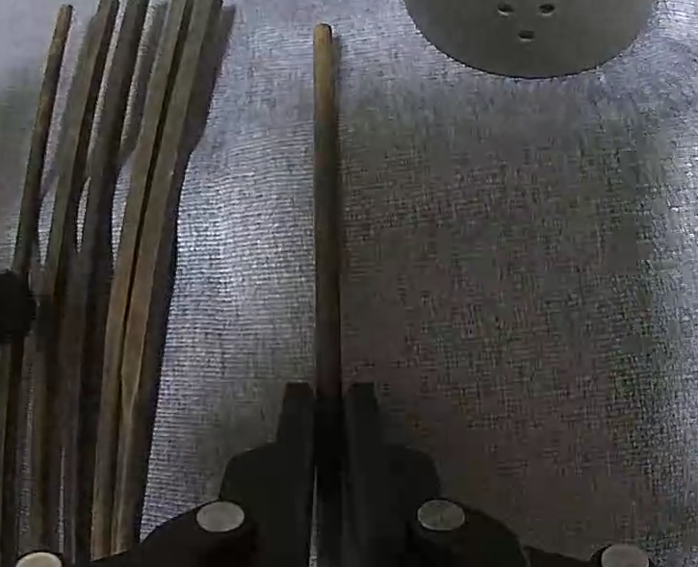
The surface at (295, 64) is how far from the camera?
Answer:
0.166 metres
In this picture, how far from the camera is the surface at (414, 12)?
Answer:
0.153 metres
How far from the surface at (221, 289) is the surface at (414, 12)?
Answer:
0.093 metres
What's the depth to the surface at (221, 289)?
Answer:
0.149 metres
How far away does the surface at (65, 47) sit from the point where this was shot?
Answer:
0.196 metres
